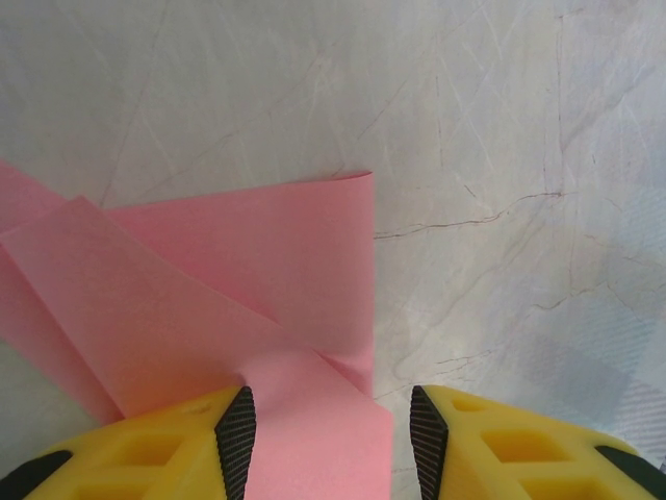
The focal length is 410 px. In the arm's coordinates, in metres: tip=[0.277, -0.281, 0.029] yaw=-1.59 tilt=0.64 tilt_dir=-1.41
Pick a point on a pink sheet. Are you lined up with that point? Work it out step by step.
Pink sheet: pixel (211, 291)
Spot straight below the gripper: (304, 382)
Error right in the image ≈ -0.021 m
Error up in the image ≈ 0.031 m
Image right, in the arm's axes = (cos(yaw), sin(yaw)) = (cos(-1.59), sin(-1.59)) = (-0.019, -1.000)
Image up, in the arm's axes = (-sin(yaw), cos(yaw)) = (1.000, -0.019)
Move = error right × image right + error up × image up = -0.021 × (-0.019, -1.000) + 0.031 × (1.000, -0.019) = (0.031, 0.020) m
Goal = tip + move = (0.277, -0.281) + (0.031, 0.020) = (0.308, -0.261) m
Distance to move = √(0.031² + 0.020²) = 0.037 m
Lined up (within 0.02 m)? 0.037 ≥ 0.02, so no
